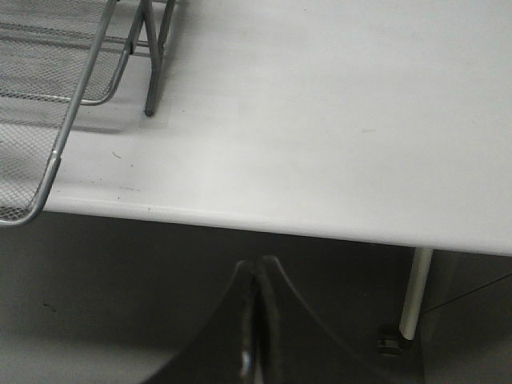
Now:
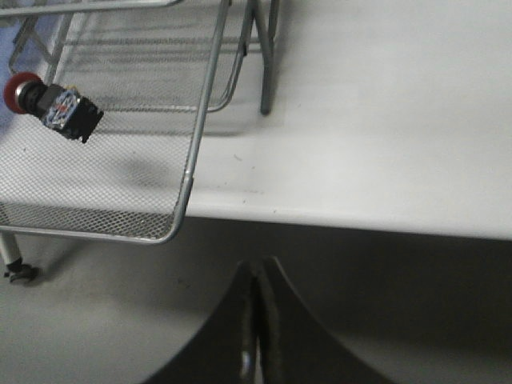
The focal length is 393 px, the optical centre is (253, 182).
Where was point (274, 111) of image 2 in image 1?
[158, 114]
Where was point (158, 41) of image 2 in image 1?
[40, 29]
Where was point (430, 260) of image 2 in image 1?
[303, 278]
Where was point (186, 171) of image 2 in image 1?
[54, 151]
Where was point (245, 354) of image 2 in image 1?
on the gripper
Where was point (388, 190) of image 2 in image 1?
[258, 195]
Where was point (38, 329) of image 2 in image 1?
out of view
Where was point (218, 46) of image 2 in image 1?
[99, 35]
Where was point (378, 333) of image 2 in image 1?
hidden
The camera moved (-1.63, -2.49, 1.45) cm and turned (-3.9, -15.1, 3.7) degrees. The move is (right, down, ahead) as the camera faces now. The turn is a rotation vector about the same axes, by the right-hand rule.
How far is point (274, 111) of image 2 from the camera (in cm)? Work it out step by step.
In image 1: (158, 114)
Lens distortion: small
Without the rotation = (158, 114) rotated by (3.9, 15.1, -3.7) degrees = (258, 91)
Parallax in y = 91 − 111 = -20 px
Pixels from centre = 91 − 182 = -91 px
Depth = (focal length × move down − pixels from centre × move ahead) / parallax = (393 × (-2.49) − (-91) × 1.45) / (-20) = (-978.57 − (-131.95)) / (-20) = -846.62 / (-20) = 42.3 cm
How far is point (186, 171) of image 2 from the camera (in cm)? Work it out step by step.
In image 1: (54, 151)
Lens distortion: small
Without the rotation = (54, 151) rotated by (3.9, 15.1, -3.7) degrees = (168, 136)
Parallax in y = 136 − 171 = -35 px
Pixels from centre = 136 − 182 = -46 px
Depth = (focal length × move down − pixels from centre × move ahead) / parallax = (393 × (-2.49) − (-46) × 1.45) / (-35) = (-978.57 − (-66.7)) / (-35) = -911.87 / (-35) = 26.1 cm
